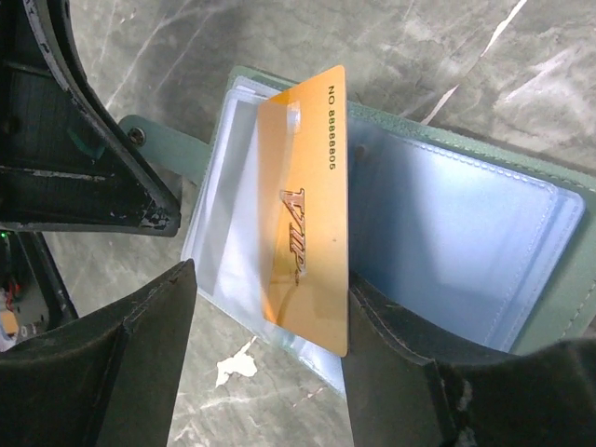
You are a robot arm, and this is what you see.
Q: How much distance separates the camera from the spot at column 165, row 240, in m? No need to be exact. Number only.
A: 0.23
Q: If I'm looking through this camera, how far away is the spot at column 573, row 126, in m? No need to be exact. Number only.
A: 0.11
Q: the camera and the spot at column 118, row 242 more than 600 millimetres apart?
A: No.
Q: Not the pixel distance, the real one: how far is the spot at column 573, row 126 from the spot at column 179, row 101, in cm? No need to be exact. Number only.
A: 18
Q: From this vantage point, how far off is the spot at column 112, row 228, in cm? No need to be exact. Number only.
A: 18
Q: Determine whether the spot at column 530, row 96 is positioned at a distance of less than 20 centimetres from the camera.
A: Yes.
